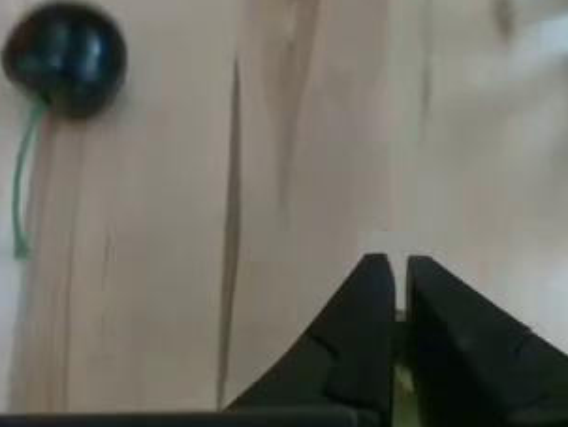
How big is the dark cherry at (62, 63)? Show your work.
Real size ≈ 2.2 cm
Edges: (36, 98), (102, 13)
Size in pixels = √((102 − 36)² + (98 − 13)²) = 108 px
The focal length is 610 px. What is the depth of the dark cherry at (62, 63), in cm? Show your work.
Distance from the camera = focal length × real size ÷ size in pixels = 610 × 2.2 ÷ 108 = 12.4 cm
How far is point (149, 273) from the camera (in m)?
0.14
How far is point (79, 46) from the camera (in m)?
0.12
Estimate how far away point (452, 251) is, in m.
0.17
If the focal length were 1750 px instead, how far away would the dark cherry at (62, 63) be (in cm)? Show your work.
Distance from the camera = focal length × real size ÷ size in pixels = 1750 × 2.2 ÷ 108 = 35.6 cm
